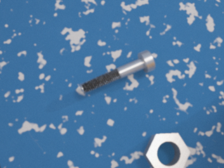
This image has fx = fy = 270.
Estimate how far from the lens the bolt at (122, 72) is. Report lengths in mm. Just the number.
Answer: 188
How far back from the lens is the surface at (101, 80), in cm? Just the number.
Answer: 18.6
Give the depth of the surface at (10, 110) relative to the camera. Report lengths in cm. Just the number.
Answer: 18.9
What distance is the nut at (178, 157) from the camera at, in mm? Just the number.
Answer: 181
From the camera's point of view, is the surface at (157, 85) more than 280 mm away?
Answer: nope
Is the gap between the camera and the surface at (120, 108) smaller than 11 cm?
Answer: nope
